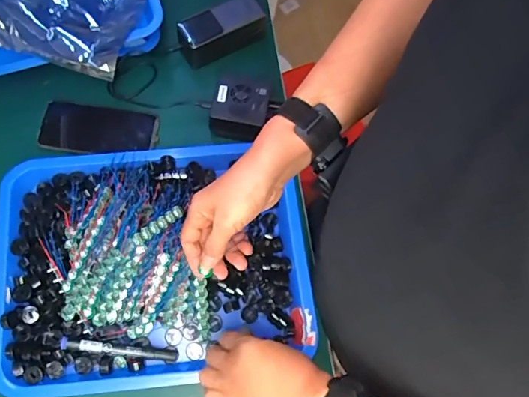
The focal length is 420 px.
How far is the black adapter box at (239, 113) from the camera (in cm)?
59.0
